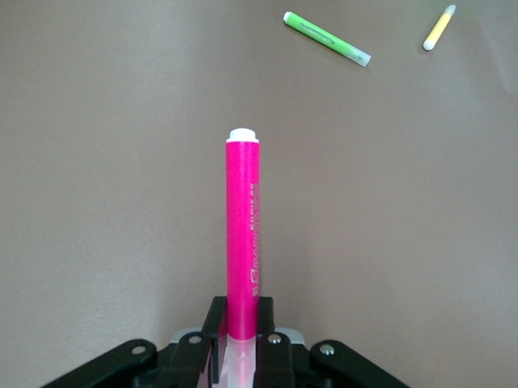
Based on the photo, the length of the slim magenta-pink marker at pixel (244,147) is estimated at 9.7 centimetres.
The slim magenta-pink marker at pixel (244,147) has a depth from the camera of 13.6 centimetres.
